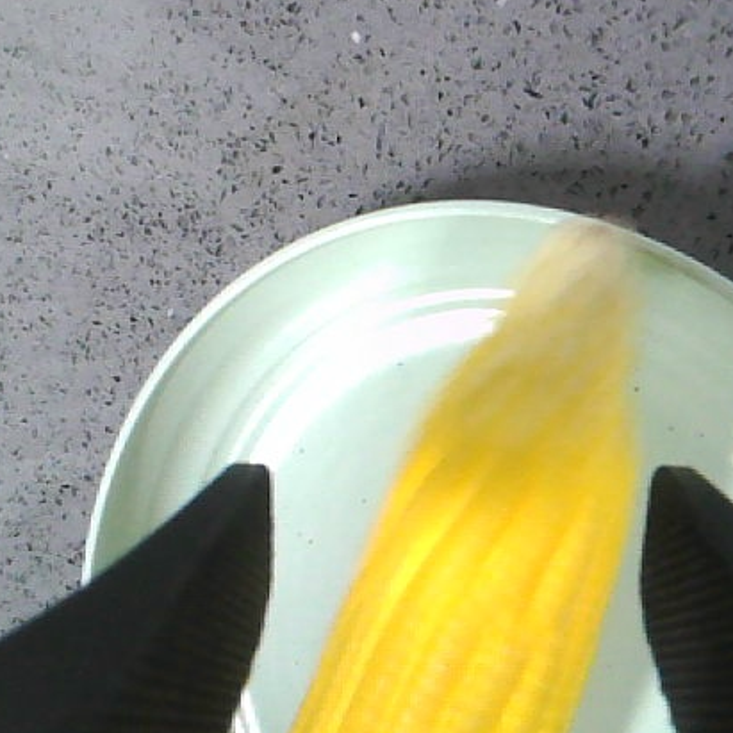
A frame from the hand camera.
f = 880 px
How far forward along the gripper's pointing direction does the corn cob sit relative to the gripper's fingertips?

22 millimetres

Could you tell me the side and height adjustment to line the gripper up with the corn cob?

0 millimetres left; 40 millimetres down

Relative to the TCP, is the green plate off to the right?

No

